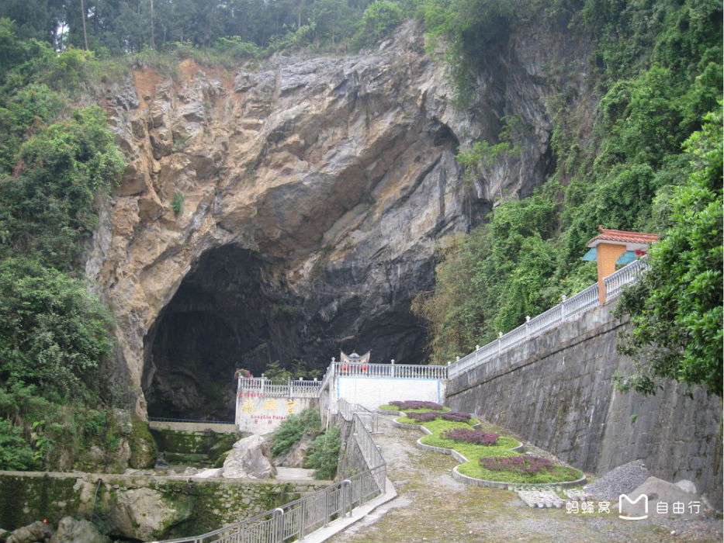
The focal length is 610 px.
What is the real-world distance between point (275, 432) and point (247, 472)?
505 cm

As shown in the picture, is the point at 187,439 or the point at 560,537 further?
the point at 187,439

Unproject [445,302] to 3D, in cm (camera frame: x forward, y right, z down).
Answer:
(2556, 354, 133)

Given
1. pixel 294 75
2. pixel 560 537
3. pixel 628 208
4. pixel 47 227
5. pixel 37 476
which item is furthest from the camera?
pixel 294 75

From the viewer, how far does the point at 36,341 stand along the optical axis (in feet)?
59.6

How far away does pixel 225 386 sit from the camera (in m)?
35.2

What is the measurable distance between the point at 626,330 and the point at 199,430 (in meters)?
18.0

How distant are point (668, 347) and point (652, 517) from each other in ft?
7.07

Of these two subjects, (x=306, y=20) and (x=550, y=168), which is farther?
(x=306, y=20)

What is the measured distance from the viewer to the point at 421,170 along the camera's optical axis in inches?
1209

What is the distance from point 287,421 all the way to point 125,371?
622 centimetres

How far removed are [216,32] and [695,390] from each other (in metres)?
34.5

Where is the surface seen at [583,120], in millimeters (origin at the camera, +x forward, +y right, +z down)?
(22943, 8410, -5719)

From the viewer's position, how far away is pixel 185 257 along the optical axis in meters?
28.2

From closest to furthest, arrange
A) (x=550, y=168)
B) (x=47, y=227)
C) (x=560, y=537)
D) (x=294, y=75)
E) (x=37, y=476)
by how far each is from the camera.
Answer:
(x=560, y=537)
(x=37, y=476)
(x=47, y=227)
(x=550, y=168)
(x=294, y=75)

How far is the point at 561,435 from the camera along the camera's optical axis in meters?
12.5

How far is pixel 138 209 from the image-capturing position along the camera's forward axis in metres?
26.3

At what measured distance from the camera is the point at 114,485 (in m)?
14.3

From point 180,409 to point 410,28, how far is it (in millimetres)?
24070

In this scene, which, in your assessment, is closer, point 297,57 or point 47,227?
point 47,227

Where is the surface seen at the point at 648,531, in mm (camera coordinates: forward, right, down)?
(7131, 3372, 3067)

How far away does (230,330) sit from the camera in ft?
116

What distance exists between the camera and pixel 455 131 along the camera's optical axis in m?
28.3
